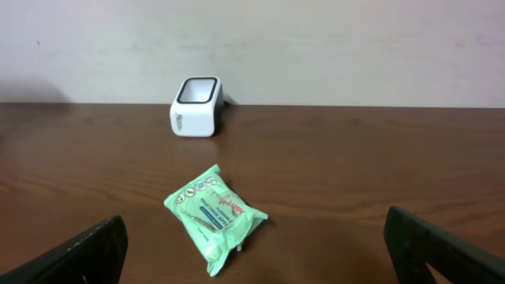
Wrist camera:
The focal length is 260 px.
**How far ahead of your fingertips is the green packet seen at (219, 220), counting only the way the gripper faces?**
Around 14.5 centimeters to go.

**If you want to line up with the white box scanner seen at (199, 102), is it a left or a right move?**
Left, as far as I can tell.

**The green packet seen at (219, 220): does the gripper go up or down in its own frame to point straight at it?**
In the tool frame, the vertical direction toward the green packet seen at (219, 220) is down.

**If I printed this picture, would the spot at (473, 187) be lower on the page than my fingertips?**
Nope.

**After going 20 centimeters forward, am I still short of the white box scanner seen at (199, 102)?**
yep

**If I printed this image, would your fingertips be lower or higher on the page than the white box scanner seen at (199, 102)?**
The fingertips are lower in the image.

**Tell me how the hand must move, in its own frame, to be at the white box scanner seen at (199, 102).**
It's 9.9 centimeters left, 6.2 centimeters down and 39.6 centimeters forward in the gripper's frame.

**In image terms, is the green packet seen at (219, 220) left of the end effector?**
yep

